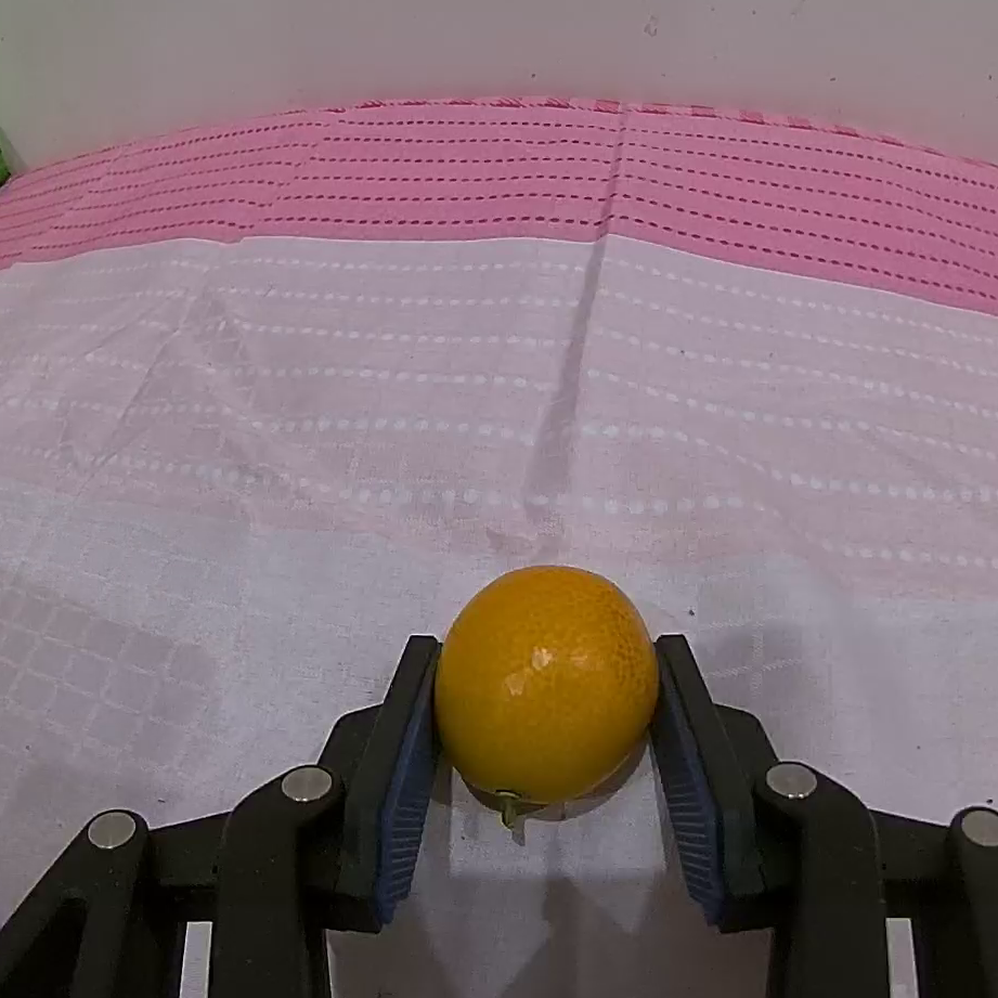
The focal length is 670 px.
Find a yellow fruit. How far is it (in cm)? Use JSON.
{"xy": [545, 683], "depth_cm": 9.2}
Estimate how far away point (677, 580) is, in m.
0.137
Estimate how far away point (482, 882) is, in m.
0.099
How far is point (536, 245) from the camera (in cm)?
22.2
